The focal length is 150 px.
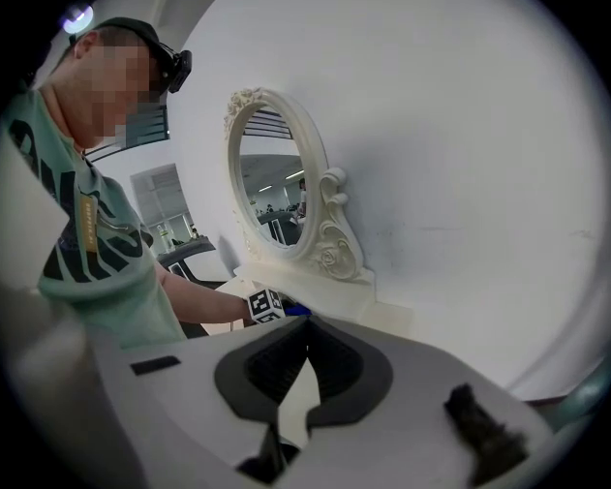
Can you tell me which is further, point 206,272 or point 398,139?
point 206,272

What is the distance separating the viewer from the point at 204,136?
756 millimetres

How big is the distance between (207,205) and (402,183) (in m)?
1.435

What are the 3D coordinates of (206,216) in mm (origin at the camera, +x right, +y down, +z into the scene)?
(-1008, -287, 1317)

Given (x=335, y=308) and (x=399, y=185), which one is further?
(x=335, y=308)

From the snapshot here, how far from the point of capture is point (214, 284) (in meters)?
0.950

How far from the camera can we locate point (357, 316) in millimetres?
325

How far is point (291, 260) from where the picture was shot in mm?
581

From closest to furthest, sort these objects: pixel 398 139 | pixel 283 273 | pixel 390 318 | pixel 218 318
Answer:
pixel 398 139 < pixel 218 318 < pixel 390 318 < pixel 283 273

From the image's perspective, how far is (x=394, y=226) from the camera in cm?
33.1

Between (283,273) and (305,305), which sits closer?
(305,305)

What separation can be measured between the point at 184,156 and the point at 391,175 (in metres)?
2.031

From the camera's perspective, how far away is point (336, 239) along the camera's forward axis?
1.341ft

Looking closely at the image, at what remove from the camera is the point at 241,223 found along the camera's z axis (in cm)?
73.5

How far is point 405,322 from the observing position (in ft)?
1.131

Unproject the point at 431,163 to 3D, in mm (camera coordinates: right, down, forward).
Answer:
(262, -170, 223)

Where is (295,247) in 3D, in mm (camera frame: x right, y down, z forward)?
(-35, 11, 531)

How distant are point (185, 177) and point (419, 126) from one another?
7.467 ft

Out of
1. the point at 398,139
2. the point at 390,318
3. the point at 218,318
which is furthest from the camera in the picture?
the point at 390,318

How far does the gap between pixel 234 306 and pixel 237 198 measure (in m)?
0.542

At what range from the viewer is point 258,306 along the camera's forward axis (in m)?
0.330

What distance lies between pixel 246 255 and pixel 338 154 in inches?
29.54

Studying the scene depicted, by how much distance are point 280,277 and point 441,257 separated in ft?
1.813
